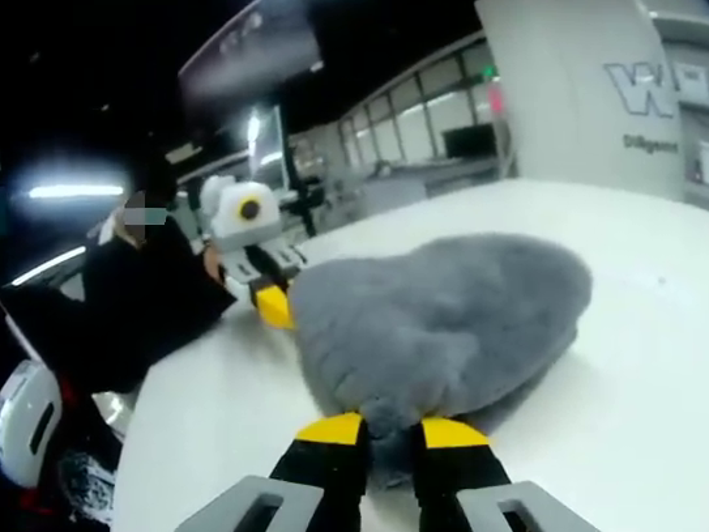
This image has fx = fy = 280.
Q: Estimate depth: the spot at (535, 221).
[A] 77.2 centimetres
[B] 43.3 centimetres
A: B
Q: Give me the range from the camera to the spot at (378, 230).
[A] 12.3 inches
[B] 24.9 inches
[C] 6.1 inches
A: B
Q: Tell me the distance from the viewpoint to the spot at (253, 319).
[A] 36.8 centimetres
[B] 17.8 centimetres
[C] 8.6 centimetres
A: A
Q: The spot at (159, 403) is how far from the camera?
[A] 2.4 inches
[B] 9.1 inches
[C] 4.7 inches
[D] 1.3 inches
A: B
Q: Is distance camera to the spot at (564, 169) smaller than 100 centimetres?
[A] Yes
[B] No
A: B
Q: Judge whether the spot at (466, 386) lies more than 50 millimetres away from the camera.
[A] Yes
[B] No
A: A
